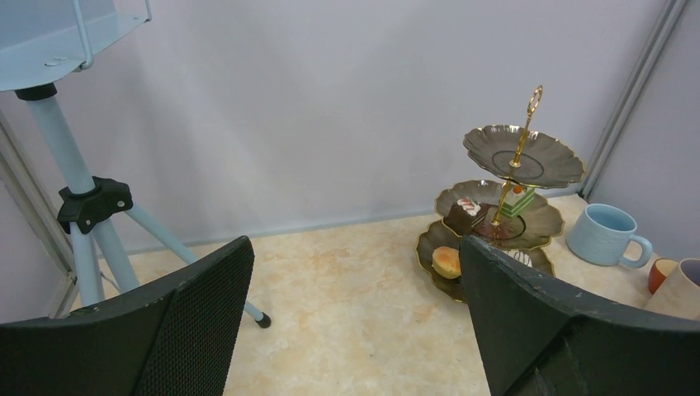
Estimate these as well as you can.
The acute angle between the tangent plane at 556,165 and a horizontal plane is 23 degrees.
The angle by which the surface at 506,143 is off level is 25 degrees.
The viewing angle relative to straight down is 56 degrees.
